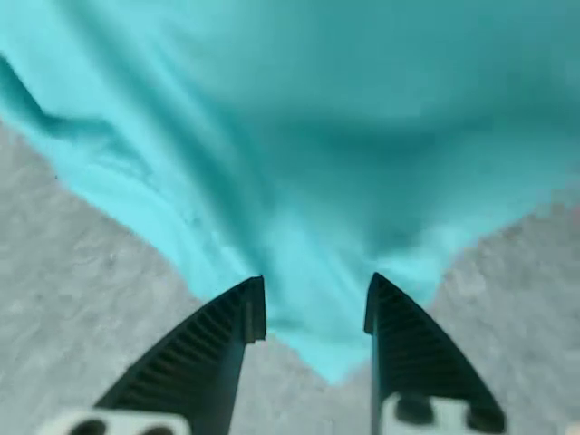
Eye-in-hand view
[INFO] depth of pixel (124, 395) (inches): 3.2
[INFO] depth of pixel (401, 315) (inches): 4.1
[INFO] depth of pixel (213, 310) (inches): 4.4
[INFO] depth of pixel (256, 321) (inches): 4.8
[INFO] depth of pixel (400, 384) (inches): 3.2
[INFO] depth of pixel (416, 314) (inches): 4.1
